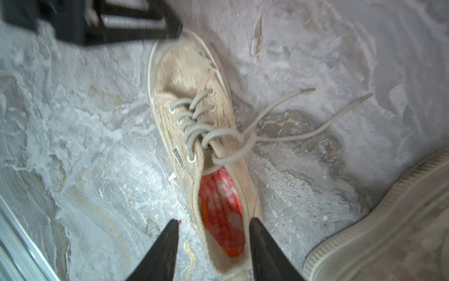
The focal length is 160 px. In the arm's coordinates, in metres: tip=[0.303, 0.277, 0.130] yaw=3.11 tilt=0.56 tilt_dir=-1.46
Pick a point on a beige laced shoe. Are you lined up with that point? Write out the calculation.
Beige laced shoe: pixel (395, 246)
Spot straight below the gripper: (224, 187)
Error right in the image ≈ 0.161 m
Error up in the image ≈ -0.036 m
Image right, in the arm's axes = (cos(yaw), sin(yaw)) = (cos(3.11), sin(3.11)) = (-1.000, 0.032)
Image up, in the arm's axes = (-sin(yaw), cos(yaw)) = (-0.032, -1.000)
Move = error right × image right + error up × image up = 0.161 × (-1.000, 0.032) + (-0.036) × (-0.032, -1.000) = (-0.160, 0.041) m
Target = tip + move = (0.303, 0.277) + (-0.160, 0.041) = (0.143, 0.318) m
Distance to move = √((-0.160)² + 0.041²) = 0.165 m
Lined up (within 0.02 m)? 0.165 ≥ 0.02, so no
